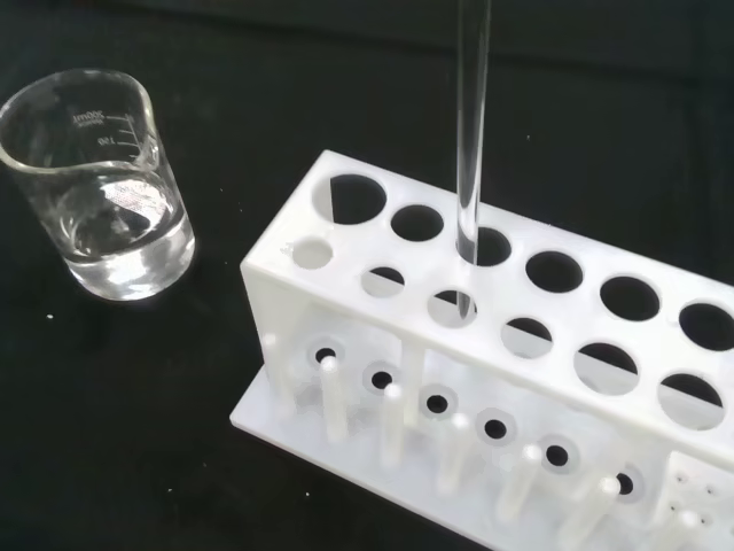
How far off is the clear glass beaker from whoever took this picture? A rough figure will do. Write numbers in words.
Thirty-five centimetres
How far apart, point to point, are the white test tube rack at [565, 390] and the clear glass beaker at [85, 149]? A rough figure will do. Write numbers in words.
Twenty-six centimetres
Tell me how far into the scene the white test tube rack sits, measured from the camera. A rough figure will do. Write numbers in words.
Twenty-three centimetres
